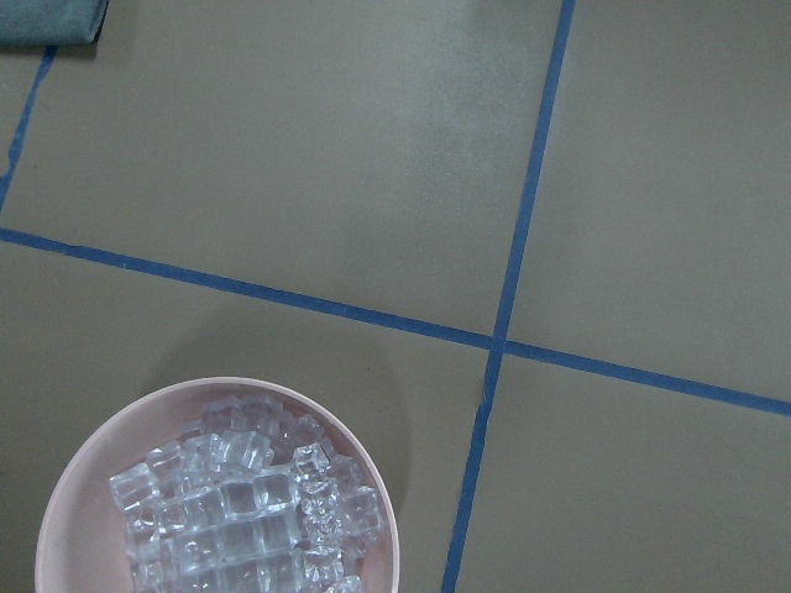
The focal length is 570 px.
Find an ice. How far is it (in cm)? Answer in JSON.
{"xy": [276, 487], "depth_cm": 35.2}
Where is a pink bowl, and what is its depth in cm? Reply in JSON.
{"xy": [80, 559], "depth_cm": 34.3}
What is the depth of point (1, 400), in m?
0.424
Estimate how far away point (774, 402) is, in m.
0.417
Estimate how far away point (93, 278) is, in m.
0.437
